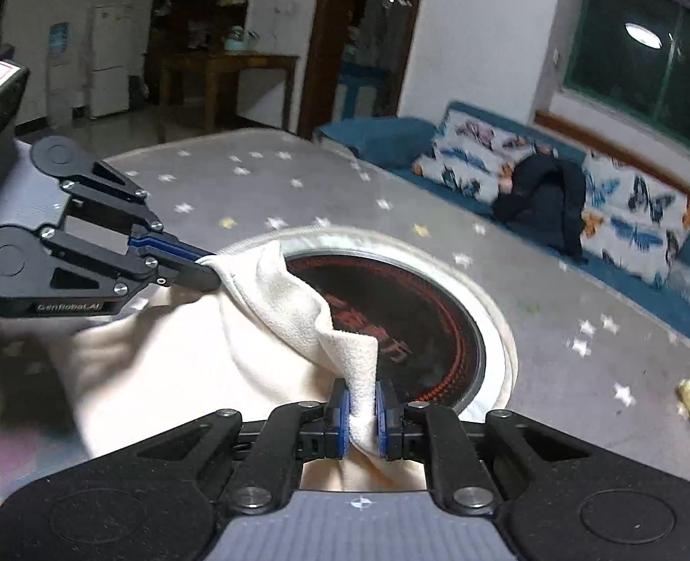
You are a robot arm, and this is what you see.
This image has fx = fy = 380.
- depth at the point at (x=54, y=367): 228 millimetres
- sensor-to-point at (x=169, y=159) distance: 607 millimetres
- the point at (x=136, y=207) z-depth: 207 millimetres
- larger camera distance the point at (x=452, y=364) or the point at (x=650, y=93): the point at (x=650, y=93)
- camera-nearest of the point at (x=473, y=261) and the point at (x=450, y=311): the point at (x=450, y=311)
